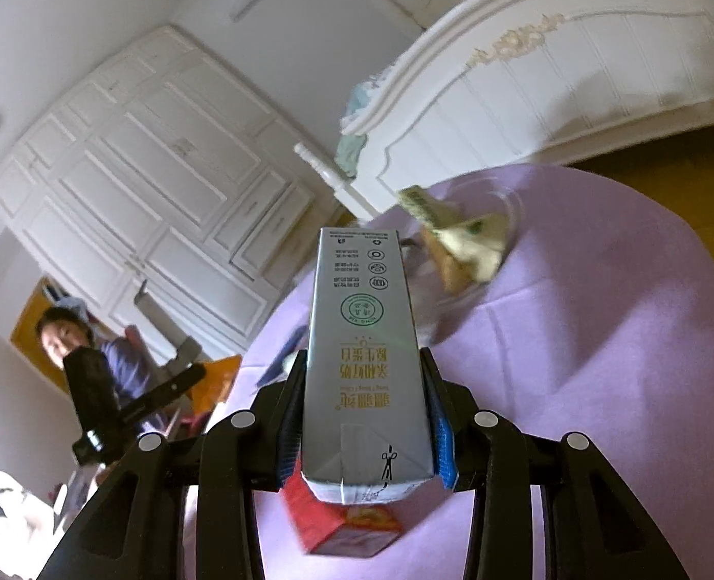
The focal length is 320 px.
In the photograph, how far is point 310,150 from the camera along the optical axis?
4.159 feet

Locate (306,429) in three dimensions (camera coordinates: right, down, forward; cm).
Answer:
(-1.6, 4.3, 9.1)

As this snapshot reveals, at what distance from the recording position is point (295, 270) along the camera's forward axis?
8.070 ft

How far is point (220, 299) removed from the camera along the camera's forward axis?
6.894ft

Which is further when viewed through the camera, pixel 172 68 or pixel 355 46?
pixel 355 46

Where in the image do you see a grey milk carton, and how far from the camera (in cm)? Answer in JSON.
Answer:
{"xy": [365, 353], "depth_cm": 11.0}

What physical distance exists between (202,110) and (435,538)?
111.86 inches

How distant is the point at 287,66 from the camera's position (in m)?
2.335

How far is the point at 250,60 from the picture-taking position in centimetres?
224.7

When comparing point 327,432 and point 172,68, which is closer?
point 327,432

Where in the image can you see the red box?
(348, 522)

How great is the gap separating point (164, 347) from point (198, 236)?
0.812m

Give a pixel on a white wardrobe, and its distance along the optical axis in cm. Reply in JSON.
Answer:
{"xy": [153, 190], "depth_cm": 184.3}

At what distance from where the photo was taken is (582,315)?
0.467ft

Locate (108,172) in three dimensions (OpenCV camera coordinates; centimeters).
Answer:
(-177.1, -83.0, 162.6)

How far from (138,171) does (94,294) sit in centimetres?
92.2

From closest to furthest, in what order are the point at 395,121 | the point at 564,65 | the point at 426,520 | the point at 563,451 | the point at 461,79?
the point at 563,451 → the point at 426,520 → the point at 564,65 → the point at 461,79 → the point at 395,121

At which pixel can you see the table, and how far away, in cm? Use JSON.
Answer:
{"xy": [588, 353], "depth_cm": 12.9}

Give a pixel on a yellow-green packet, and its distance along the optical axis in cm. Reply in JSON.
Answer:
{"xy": [460, 241], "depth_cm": 22.1}

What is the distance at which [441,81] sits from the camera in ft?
2.516

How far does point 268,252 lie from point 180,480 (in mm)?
2359

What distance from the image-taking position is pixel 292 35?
2.170 meters
